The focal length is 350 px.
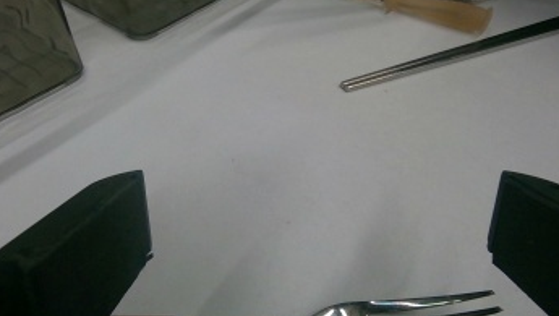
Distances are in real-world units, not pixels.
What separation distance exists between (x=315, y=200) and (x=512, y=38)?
221 millimetres

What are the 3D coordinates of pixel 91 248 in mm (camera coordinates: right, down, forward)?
(-36, 17, 67)

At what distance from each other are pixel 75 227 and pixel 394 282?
11.1 centimetres

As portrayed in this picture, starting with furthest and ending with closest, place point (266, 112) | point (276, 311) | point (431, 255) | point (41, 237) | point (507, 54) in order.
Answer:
1. point (507, 54)
2. point (266, 112)
3. point (431, 255)
4. point (276, 311)
5. point (41, 237)

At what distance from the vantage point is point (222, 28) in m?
0.230

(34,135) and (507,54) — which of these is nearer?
(34,135)

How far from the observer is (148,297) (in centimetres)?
12.0

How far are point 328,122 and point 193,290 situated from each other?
0.105 m

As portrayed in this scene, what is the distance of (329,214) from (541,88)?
185 millimetres

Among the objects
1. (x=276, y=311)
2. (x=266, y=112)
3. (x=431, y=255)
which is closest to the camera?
(x=276, y=311)

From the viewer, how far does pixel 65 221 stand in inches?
2.55

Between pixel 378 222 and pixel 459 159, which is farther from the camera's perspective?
pixel 459 159

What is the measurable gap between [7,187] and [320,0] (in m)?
0.232

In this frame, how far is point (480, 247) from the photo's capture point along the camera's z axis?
0.146 metres

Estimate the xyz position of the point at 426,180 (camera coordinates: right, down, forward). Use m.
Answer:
(0.070, 0.011, 0.166)

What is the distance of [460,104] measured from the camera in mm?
206

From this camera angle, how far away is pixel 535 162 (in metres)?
0.182

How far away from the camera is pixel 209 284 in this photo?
12.5 cm

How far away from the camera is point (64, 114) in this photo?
0.553 ft

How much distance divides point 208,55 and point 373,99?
100 mm

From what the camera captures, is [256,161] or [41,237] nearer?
[41,237]

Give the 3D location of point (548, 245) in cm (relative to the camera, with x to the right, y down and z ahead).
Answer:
(5.0, 1.6, 6.4)

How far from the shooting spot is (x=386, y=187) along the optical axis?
16.1 centimetres
